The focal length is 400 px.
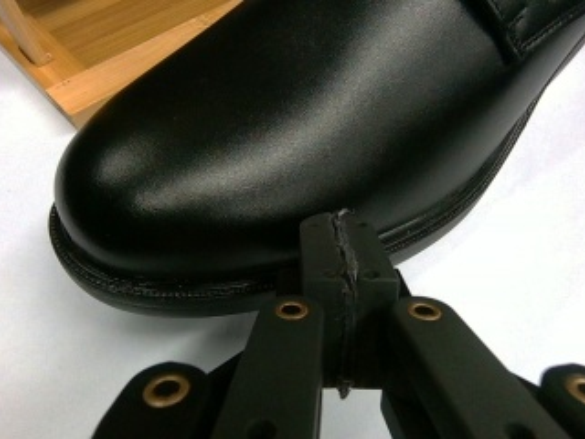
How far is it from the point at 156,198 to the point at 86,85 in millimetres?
113

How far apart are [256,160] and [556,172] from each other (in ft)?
0.48

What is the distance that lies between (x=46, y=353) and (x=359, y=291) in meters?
0.10

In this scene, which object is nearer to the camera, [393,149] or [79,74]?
[393,149]

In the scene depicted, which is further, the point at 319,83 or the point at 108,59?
the point at 108,59

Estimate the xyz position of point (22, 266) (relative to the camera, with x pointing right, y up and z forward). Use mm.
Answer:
(-92, -16, 136)

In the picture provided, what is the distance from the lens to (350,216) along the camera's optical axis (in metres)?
0.10

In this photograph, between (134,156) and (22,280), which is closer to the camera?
(134,156)

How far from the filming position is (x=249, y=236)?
0.09 meters

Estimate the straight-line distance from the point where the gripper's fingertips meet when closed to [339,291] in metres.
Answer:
0.04

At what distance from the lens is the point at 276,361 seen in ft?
0.19

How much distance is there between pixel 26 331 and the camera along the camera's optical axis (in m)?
0.12

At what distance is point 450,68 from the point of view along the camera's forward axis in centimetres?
9.6

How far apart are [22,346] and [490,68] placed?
0.16 m

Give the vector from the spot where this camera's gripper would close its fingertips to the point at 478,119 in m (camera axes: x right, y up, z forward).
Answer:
(0.046, 0.037, 0.009)

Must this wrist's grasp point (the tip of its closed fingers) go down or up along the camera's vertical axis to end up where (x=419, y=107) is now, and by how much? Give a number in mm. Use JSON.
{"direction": "up", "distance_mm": 34}

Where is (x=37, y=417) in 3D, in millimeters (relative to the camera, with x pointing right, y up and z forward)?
(-73, -57, 113)

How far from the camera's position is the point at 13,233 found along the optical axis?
0.14 metres

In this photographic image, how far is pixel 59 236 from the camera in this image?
0.10 m

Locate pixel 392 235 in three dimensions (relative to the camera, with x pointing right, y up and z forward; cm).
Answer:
(2.8, -0.4, 10.9)

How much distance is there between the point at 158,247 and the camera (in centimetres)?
8.9

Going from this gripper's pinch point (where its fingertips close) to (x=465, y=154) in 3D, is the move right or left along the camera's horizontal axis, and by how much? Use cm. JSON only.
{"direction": "right", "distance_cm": 3.8}

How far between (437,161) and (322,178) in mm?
33

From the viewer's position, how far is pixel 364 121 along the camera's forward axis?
9.4 centimetres

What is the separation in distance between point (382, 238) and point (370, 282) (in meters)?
0.04
